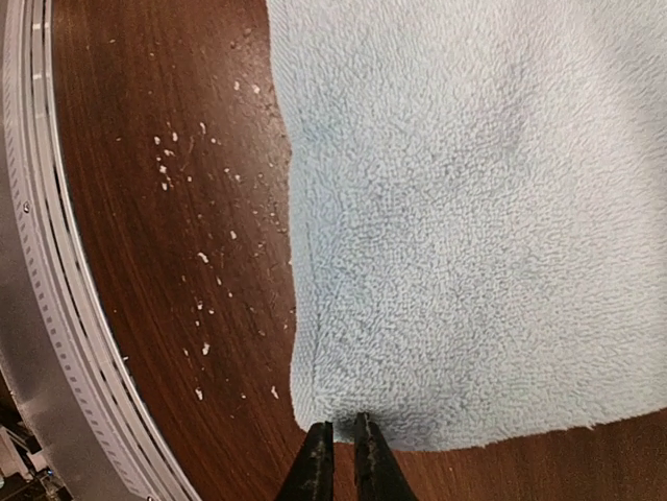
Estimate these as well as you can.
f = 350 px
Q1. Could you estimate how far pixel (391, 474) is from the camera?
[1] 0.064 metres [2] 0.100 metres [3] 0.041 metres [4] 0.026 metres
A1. 1

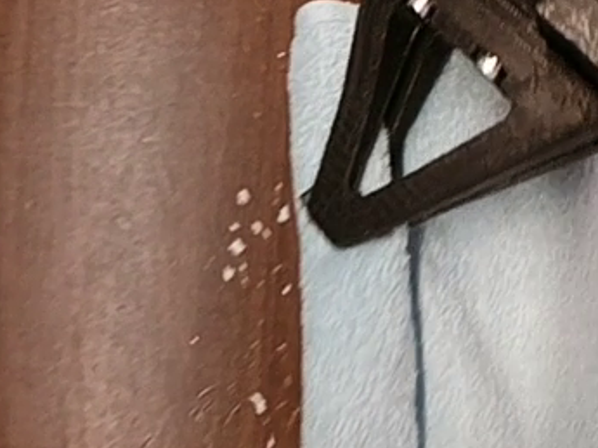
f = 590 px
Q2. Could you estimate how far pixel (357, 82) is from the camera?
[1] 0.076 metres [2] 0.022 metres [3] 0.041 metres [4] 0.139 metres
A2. 4

